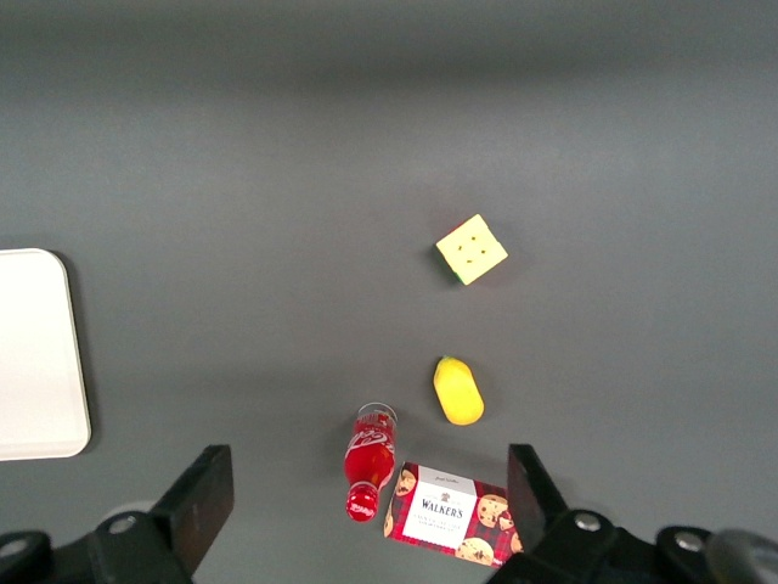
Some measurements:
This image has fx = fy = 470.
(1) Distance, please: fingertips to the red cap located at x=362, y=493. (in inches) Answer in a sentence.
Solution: From the end effector fingertips to the red cap located at x=362, y=493 it is 11.8 in.
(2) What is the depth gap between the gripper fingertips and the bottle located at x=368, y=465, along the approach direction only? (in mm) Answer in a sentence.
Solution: Counting only the direction the gripper points, the bottle located at x=368, y=465 is ahead of the jaw tips by 288 mm.
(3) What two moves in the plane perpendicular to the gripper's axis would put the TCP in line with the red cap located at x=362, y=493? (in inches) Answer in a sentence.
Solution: The alignment correction needed for the red cap located at x=362, y=493 in gripper coordinates is 0.8 in to the left and 6.4 in down.
